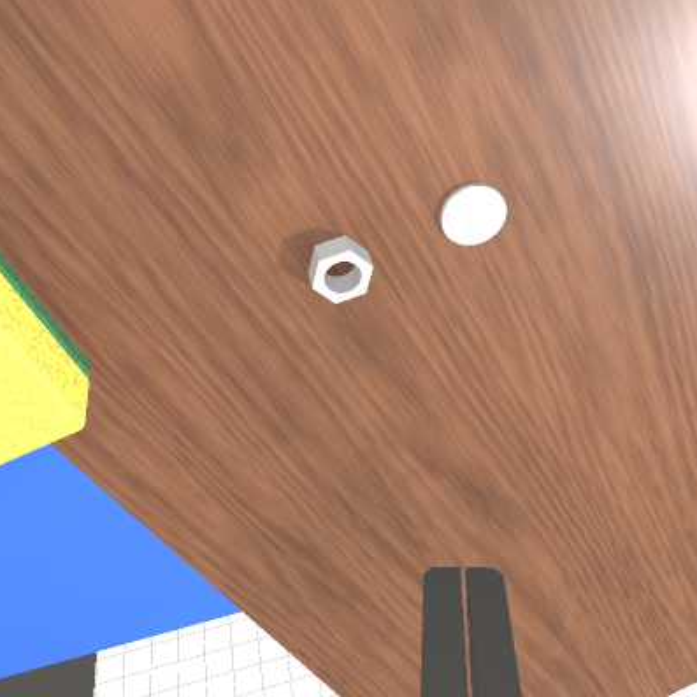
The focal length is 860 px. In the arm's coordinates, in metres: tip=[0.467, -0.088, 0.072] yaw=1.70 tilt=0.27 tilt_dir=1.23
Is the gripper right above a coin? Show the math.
Coin: pixel (473, 215)
Spot straight below the gripper: (348, 231)
Offset right in the picture ≈ 0.037 m
Offset up in the picture ≈ 0.002 m
Picture right, in the arm's axes = (cos(yaw), sin(yaw)) = (cos(1.70), sin(1.70)) = (-0.129, 0.992)
Picture up, in the arm's axes = (-sin(yaw), cos(yaw)) = (-0.992, -0.129)
Move = offset right * picture right + offset up * picture up = 0.037 * (-0.129, 0.992) + 0.002 * (-0.992, -0.129) = (-0.007, 0.036) m
Target = tip + move = (0.467, -0.088) + (-0.007, 0.036) = (0.460, -0.052) m
Distance to move = sqrt((-0.007)^2 + 0.036^2) = 0.037 m
Lined up (within 0.02 m)? 0.037 >= 0.02, so no
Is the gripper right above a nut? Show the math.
Nut: pixel (343, 283)
Spot straight below the gripper: (348, 231)
Offset right in the picture ≈ -0.003 m
Offset up in the picture ≈ -0.015 m
Picture right, in the arm's axes = (cos(yaw), sin(yaw)) = (cos(1.70), sin(1.70)) = (-0.129, 0.992)
Picture up, in the arm's axes = (-sin(yaw), cos(yaw)) = (-0.992, -0.129)
Move = offset right * picture right + offset up * picture up = -0.003 * (-0.129, 0.992) + (-0.015) * (-0.992, -0.129) = (0.015, -0.001) m
Target = tip + move = (0.467, -0.088) + (0.015, -0.001) = (0.482, -0.089) m
Distance to move = sqrt(0.015^2 + (-0.001)^2) = 0.015 m
Lined up (within 0.02 m)? 0.015 < 0.02, so yes
